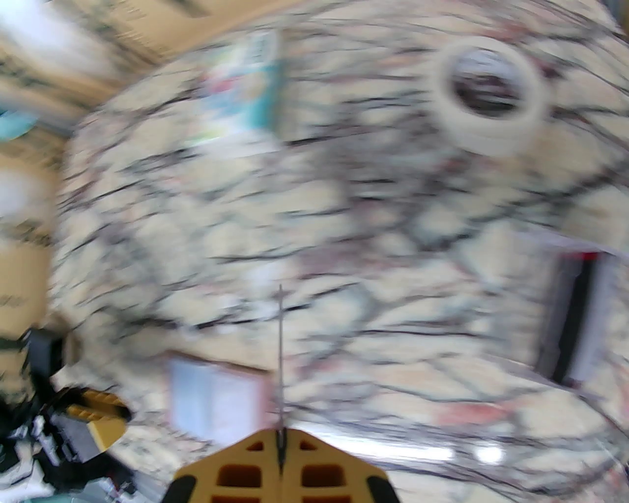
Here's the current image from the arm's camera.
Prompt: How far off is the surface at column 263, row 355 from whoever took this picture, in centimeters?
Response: 32.1 centimeters

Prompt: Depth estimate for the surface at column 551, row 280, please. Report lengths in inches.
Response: 7.8 inches

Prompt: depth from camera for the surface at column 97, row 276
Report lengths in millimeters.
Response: 497 millimeters

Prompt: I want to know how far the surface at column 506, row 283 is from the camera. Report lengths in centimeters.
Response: 21.9 centimeters

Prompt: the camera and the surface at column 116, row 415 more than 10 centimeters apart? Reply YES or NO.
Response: YES

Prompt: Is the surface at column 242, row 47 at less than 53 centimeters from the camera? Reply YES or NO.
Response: YES

